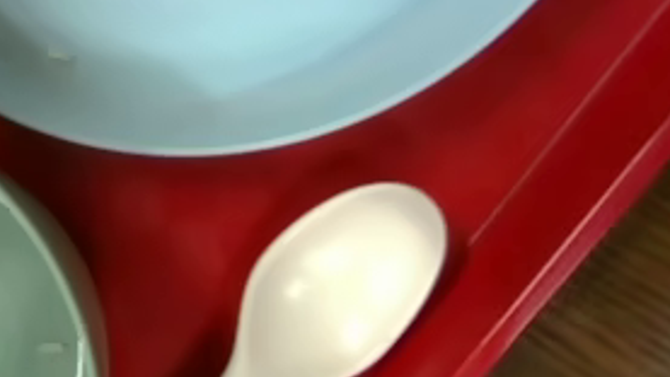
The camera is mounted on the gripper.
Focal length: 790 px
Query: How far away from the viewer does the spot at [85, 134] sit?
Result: About 6.4 inches.
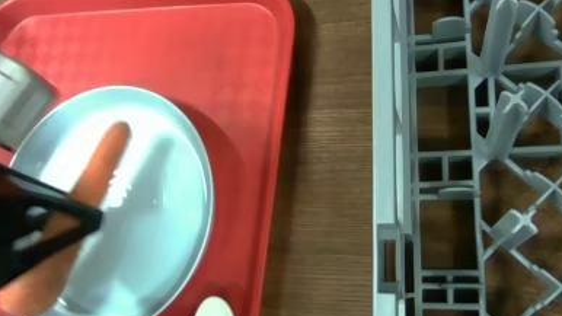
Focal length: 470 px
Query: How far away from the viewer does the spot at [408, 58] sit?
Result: About 10.9 inches.
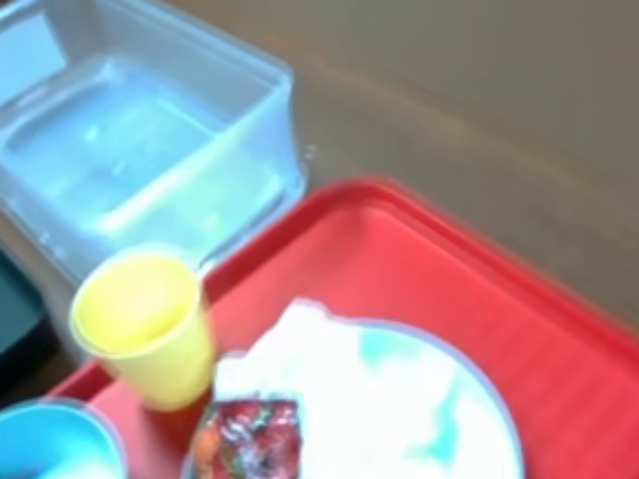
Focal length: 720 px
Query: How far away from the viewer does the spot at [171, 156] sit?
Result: About 24.7 inches.
